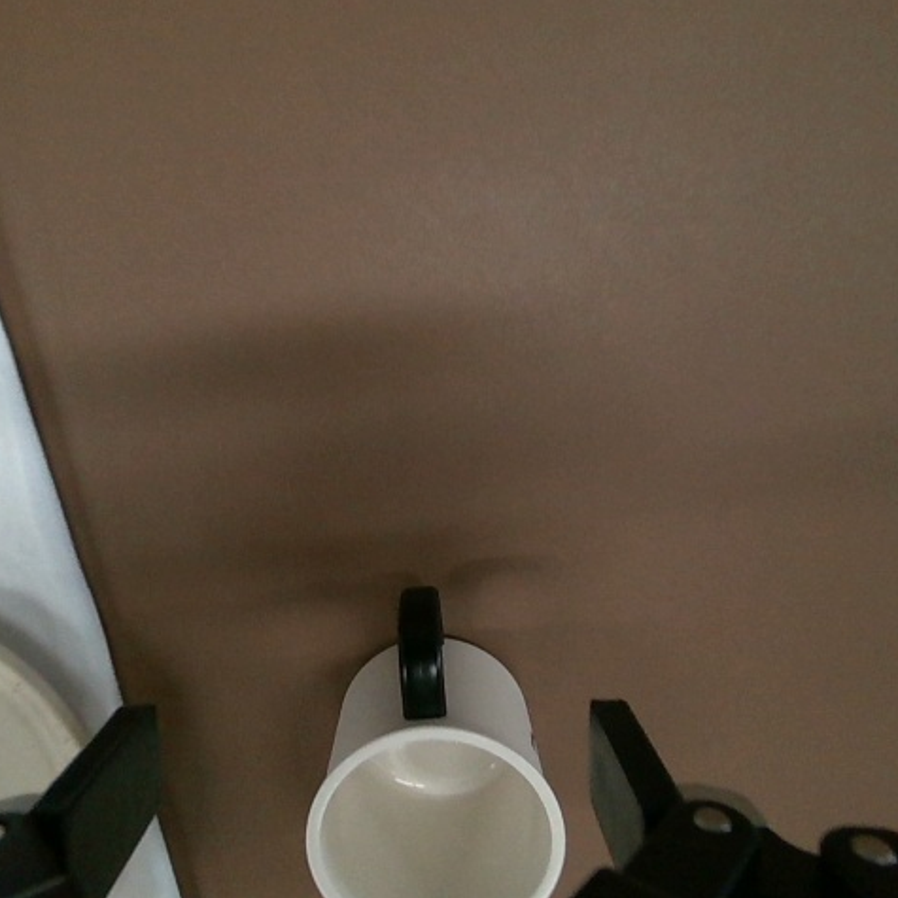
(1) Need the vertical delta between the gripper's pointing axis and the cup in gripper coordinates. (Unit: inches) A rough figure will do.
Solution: 5 inches down
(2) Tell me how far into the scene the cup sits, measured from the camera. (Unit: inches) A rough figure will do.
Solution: 14 inches
